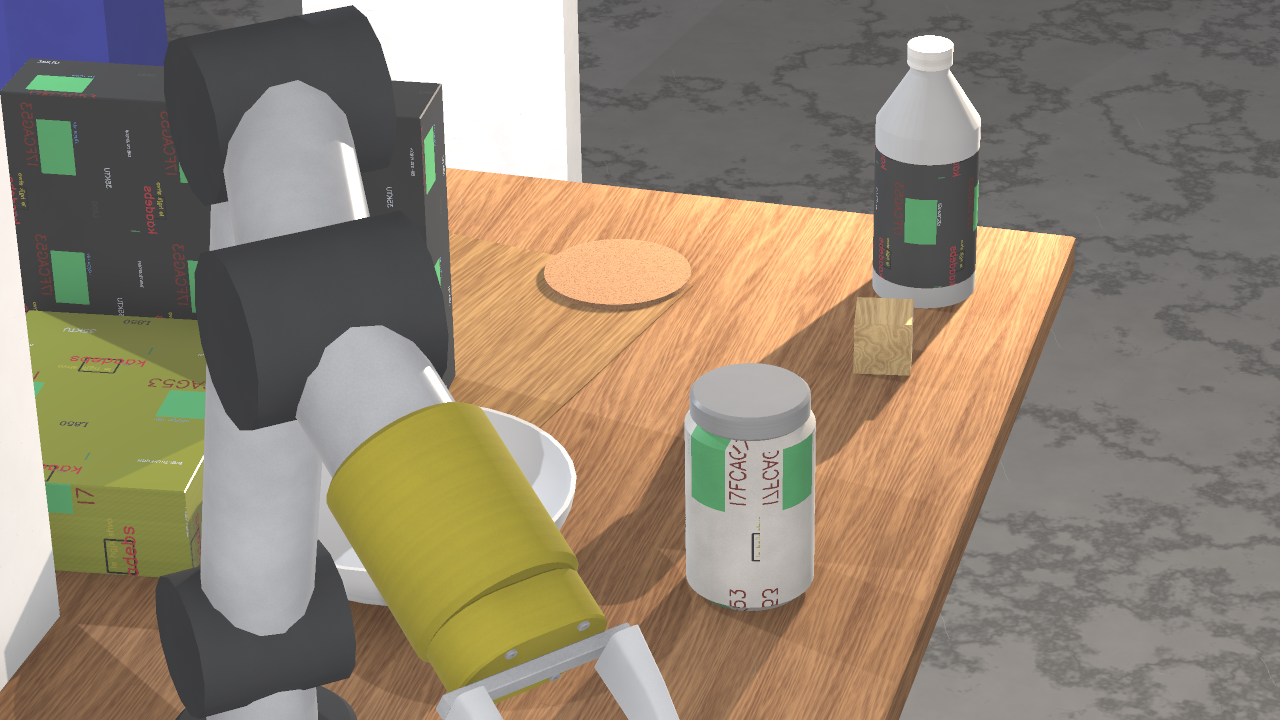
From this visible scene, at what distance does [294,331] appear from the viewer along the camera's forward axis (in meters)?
1.30

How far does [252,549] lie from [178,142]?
9.35 inches

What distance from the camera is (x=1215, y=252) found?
4.00 meters

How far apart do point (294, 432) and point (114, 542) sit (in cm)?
37.9

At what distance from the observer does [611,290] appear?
222.4cm

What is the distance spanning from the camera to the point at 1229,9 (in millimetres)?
4694

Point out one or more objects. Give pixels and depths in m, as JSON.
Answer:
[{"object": "cube", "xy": [883, 336], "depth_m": 2.110}, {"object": "box", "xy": [120, 440], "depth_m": 1.936}]

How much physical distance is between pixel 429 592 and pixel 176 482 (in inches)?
26.00

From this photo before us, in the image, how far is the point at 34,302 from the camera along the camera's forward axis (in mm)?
2096

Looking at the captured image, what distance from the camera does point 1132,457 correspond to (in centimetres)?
356.0

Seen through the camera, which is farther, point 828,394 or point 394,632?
point 828,394

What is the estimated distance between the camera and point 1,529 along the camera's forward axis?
179.0 cm

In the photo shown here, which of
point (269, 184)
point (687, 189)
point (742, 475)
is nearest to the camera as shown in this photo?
point (269, 184)

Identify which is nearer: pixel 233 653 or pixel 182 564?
pixel 233 653

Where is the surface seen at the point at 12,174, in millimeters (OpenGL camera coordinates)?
(-393, 116, -2055)

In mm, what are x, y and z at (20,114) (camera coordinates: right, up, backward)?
(-384, 152, -2033)

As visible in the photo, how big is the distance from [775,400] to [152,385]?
0.41 metres

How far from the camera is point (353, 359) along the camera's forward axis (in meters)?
1.30
